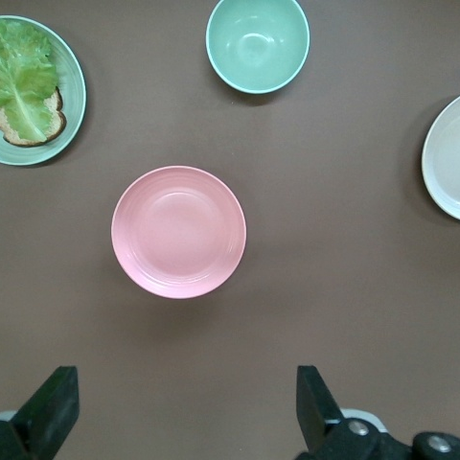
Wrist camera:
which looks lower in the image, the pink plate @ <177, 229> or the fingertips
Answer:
In the image, the fingertips appear lower than the pink plate @ <177, 229>.
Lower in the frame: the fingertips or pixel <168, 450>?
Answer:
In the frame, pixel <168, 450> appears lower than the fingertips.
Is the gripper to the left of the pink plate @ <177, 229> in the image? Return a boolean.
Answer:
false
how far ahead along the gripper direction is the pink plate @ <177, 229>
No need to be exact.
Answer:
About 41 cm, forward only.
